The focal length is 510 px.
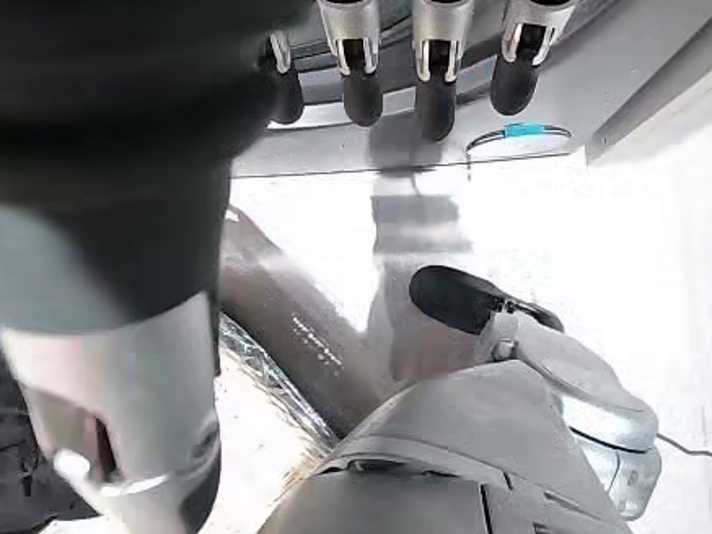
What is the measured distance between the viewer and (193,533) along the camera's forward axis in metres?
0.09

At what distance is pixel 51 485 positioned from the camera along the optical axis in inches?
16.39

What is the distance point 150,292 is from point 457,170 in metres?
0.58

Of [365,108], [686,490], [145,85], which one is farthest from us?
[686,490]

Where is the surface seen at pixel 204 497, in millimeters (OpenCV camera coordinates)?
(-26, 40, 92)

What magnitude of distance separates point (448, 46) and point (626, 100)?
365 millimetres

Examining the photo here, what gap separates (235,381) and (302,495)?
1.262 ft

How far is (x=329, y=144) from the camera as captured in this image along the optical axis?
53.2 centimetres

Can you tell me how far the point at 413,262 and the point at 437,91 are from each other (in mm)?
453

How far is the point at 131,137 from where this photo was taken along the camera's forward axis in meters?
0.05

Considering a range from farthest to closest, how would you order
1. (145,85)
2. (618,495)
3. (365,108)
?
(618,495), (365,108), (145,85)

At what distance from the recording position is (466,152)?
1.882 feet

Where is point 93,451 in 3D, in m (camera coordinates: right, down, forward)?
(-0.038, 0.026, 0.076)

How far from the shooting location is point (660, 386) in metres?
0.57

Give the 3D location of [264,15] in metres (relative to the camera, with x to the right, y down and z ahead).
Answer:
(-0.010, -0.028, 0.057)

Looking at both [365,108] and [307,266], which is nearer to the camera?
[365,108]

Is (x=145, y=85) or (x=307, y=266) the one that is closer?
(x=145, y=85)

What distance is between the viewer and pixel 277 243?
2.136ft

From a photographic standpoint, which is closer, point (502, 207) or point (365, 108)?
point (365, 108)

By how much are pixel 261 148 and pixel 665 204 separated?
454 millimetres

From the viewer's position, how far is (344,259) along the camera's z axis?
0.64 metres

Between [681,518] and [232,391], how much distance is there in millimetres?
500

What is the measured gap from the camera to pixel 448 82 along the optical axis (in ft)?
0.56
